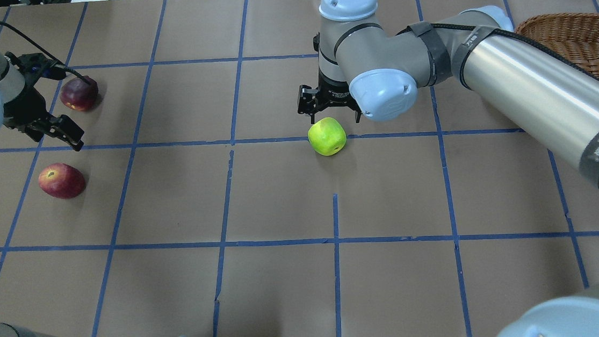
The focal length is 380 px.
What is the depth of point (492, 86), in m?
0.410
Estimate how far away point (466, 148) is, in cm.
85.9
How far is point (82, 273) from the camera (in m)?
0.790
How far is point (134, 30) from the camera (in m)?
1.055
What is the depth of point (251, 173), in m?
0.864
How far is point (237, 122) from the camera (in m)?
0.915
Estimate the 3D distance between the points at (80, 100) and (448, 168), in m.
0.883
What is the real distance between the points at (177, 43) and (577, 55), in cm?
103.6
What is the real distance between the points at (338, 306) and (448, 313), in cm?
21.1
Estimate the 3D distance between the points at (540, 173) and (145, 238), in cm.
87.1
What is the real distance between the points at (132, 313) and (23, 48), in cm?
82.0
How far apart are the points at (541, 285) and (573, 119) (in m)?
0.548
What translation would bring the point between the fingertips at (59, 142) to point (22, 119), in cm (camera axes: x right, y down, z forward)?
2.3, -3.9, -12.2
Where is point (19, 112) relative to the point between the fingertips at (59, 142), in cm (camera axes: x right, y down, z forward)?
2.8, -5.0, -13.5
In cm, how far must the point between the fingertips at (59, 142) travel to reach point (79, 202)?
16.3
